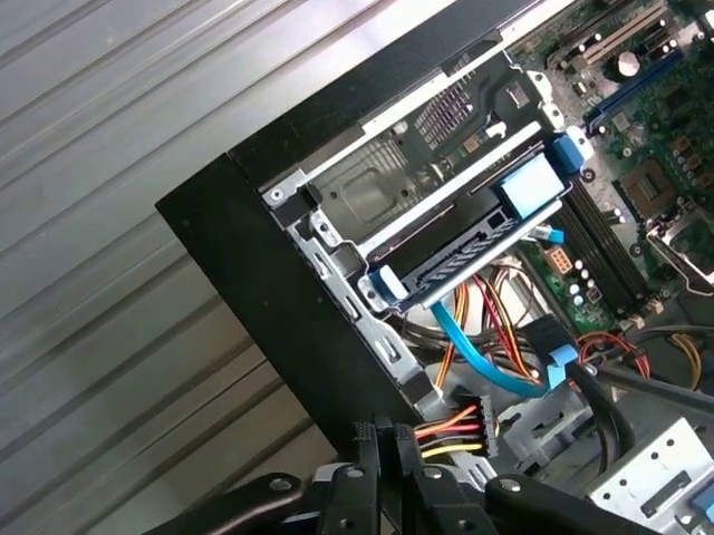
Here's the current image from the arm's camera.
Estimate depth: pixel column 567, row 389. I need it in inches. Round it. 12 inches
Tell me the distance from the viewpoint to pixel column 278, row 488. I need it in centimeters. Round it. 10 centimeters
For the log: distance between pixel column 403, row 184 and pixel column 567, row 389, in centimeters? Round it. 20 centimeters
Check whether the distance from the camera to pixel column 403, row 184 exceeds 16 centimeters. yes
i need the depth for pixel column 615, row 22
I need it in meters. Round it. 0.36 meters
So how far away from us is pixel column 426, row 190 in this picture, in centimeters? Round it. 36 centimeters
